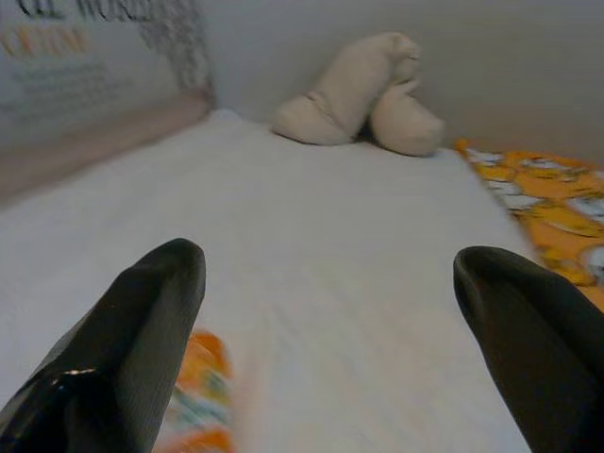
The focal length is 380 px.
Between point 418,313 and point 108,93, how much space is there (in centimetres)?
73.6

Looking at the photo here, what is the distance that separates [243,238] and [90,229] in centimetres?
20.2

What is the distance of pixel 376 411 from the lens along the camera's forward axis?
312 millimetres

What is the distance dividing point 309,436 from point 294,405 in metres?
0.028

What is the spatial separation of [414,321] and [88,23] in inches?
30.38

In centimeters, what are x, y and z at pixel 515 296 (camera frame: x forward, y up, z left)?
(7.6, -1.5, -4.2)

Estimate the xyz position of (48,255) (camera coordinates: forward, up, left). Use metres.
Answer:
(0.450, -0.038, 0.297)

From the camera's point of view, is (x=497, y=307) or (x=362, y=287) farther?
(x=362, y=287)

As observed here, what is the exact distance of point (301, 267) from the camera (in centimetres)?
48.4

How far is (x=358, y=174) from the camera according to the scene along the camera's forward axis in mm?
813

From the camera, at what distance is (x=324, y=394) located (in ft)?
1.053

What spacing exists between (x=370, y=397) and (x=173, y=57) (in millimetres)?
969

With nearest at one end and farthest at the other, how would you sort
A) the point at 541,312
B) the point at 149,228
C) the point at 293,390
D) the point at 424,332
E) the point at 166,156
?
the point at 541,312, the point at 293,390, the point at 424,332, the point at 149,228, the point at 166,156

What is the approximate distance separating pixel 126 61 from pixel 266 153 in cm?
35.8

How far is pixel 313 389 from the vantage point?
1.062ft

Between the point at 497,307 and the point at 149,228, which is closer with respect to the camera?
the point at 497,307

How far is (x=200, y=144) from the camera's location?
87.6 cm

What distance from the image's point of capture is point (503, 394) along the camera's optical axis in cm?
8.3

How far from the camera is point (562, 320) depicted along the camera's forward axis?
0.215ft

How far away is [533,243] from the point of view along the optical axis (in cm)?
60.2

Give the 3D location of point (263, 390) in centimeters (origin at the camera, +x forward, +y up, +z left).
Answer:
(31.7, -13.8, 3.1)

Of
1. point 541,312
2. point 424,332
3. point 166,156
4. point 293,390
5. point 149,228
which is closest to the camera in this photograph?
point 541,312

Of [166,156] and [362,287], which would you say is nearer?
[362,287]
